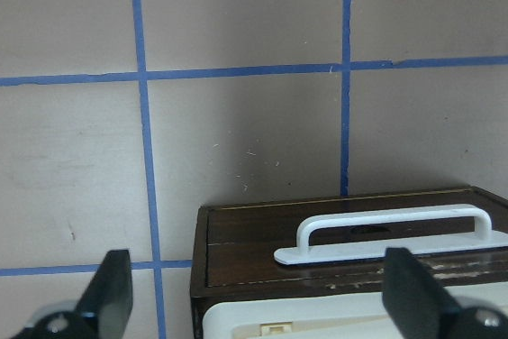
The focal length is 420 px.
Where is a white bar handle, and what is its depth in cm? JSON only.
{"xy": [483, 237], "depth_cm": 35.9}
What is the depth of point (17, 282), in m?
0.538
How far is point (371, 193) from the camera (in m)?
0.526
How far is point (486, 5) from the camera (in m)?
0.486
